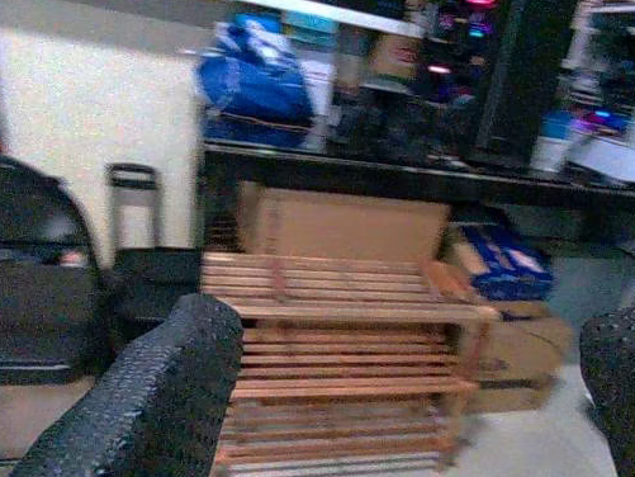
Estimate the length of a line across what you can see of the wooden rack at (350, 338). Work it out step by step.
Actual size ≈ 42.1 cm
Edges: (347, 260), (356, 454)
Size in the image = √((356 - 347)² + (454 - 260)²) = 194 px
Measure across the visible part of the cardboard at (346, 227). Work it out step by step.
Actual size ≈ 45.0 cm
Edges: (247, 219), (441, 236)
Size in the image = √((441 - 247)² + (236 - 219)²) = 195 px
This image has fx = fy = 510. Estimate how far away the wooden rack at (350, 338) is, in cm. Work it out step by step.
Distance from the camera = focal length · actual size / size in the image = 510 · 42.1 / 194 = 110.7 cm
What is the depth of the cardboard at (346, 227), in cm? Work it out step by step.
Distance from the camera = focal length · actual size / size in the image = 510 · 45.0 / 195 = 117.7 cm
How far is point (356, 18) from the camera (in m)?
1.410
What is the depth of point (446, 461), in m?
1.167
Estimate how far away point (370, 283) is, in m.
1.058
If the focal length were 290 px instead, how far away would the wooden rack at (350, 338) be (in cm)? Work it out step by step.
Distance from the camera = focal length · actual size / size in the image = 290 · 42.1 / 194 = 62.9 cm
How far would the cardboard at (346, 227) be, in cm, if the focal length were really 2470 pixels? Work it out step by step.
Distance from the camera = focal length · actual size / size in the image = 2470 · 45.0 / 195 = 570.0 cm
